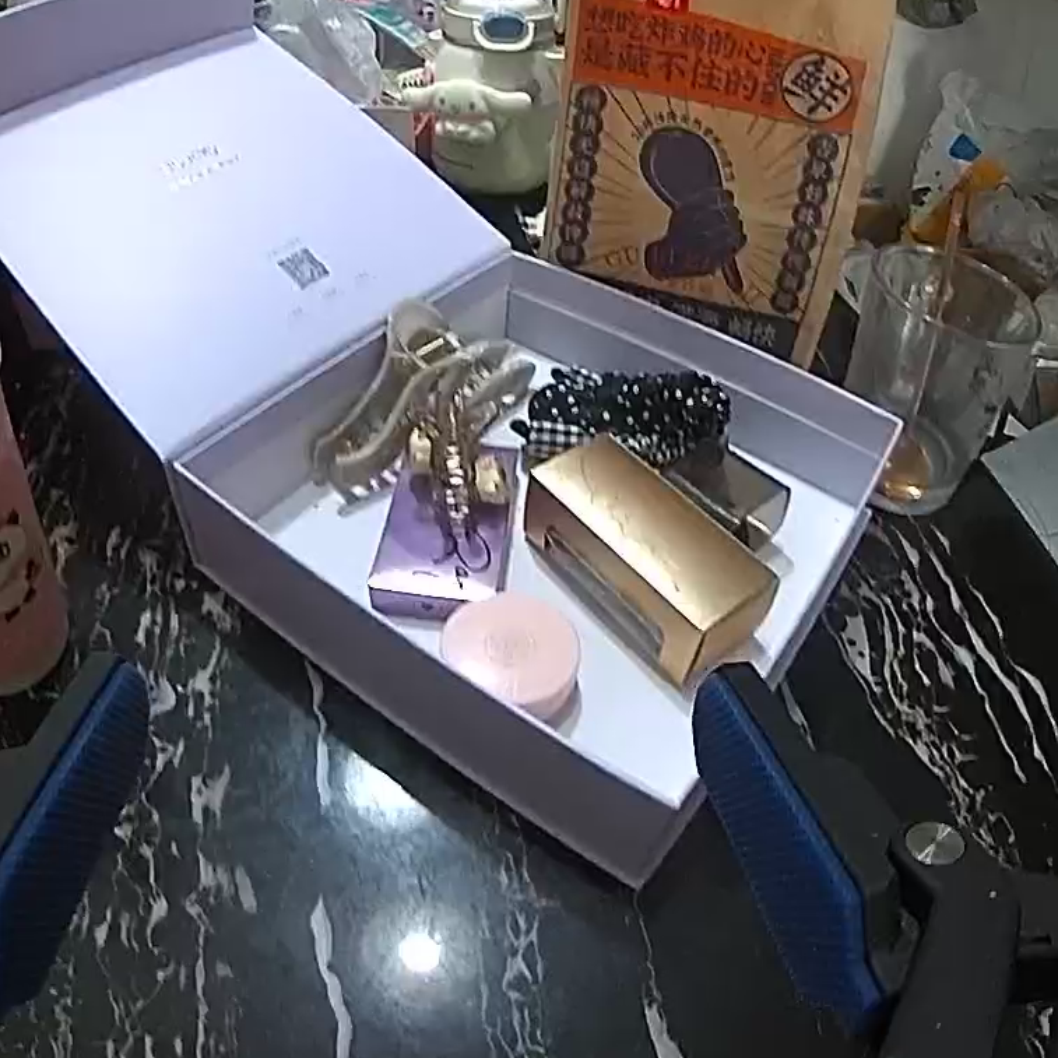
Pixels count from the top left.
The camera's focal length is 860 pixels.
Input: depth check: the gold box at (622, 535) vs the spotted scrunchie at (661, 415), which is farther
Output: spotted scrunchie
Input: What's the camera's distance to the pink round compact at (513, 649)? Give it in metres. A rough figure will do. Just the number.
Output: 0.29
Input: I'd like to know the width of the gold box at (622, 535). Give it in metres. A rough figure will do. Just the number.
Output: 0.06
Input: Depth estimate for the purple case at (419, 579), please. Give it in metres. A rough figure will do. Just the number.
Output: 0.33
